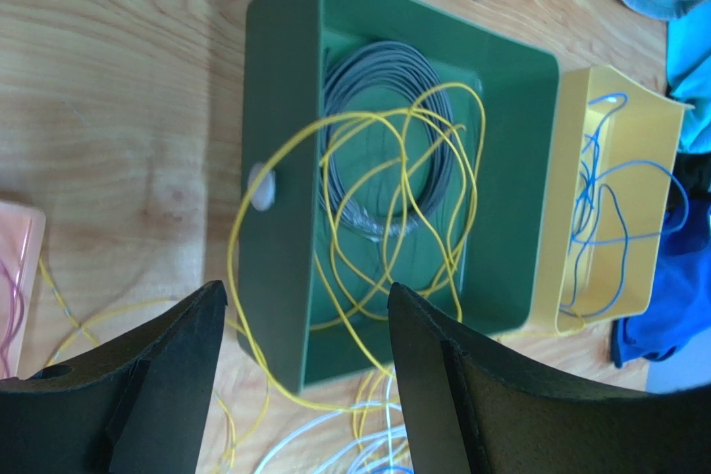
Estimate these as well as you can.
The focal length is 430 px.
**Question:** Measured only along the gripper's pointing direction, how far away from the fingertips is the grey coil at column 385, row 149?
**Answer:** 14.5 cm.

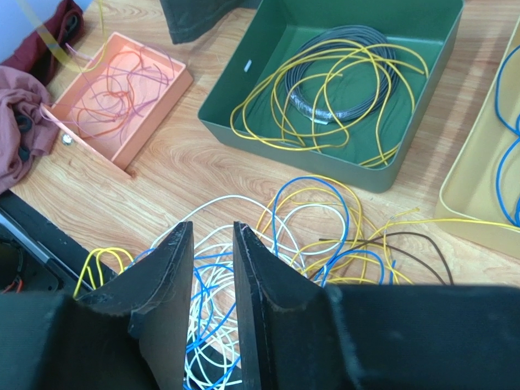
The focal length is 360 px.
**Question:** Measured only along the gripper's pointing direction, how far away from the fingertips is the yellow tray at column 492, row 232?
**Answer:** 5.4 cm.

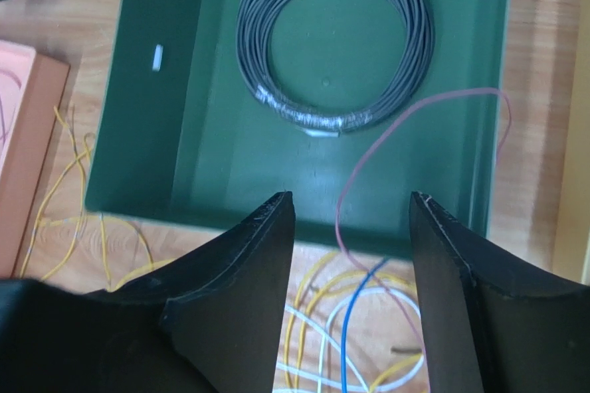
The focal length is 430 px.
**Question:** Measured only along the gripper's pointing direction, how far away from the fingertips is the grey coil at column 337, row 28?
**Answer:** 14.6 cm.

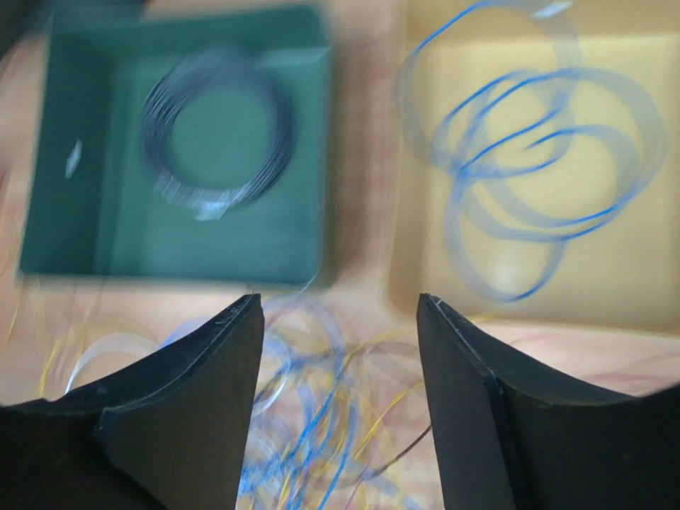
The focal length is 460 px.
**Question:** Measured only along the gripper's pointing direction, how far away from the fingertips is the dark coil at column 217, row 133?
**Answer:** 20.9 cm.

